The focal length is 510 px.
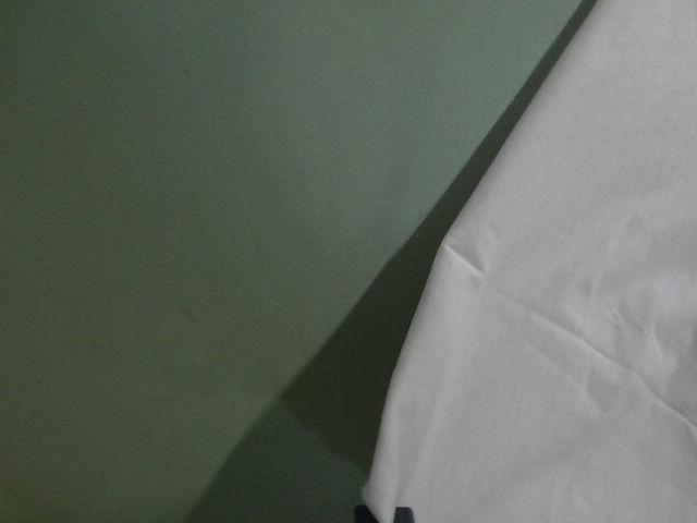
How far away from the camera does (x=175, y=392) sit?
19.5 cm

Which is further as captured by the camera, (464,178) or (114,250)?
(464,178)

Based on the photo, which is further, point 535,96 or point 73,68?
point 535,96

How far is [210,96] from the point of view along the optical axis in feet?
0.657

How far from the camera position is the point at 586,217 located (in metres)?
0.223

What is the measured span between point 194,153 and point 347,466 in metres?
0.139

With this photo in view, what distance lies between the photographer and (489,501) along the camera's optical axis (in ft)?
0.688

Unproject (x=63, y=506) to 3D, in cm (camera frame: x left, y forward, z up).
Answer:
(10.6, 18.8, -9.0)

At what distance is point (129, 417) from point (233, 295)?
60 mm

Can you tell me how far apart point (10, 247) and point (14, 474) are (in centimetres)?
8.4

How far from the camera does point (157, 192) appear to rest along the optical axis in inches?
7.72

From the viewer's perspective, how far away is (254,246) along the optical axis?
0.201 meters

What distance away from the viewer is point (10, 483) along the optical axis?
185 millimetres

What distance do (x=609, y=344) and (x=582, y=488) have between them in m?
0.063

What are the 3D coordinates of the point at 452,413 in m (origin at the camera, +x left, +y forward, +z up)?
(-0.042, 0.206, -0.061)

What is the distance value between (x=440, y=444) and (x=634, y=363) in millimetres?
96

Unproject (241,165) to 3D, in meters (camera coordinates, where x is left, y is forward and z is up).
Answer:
(0.043, 0.201, 0.040)

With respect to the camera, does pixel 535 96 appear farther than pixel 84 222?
Yes

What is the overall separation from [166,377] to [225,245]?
0.056 metres

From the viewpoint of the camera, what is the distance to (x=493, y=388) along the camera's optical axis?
0.212 meters

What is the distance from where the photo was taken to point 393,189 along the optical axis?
211 millimetres
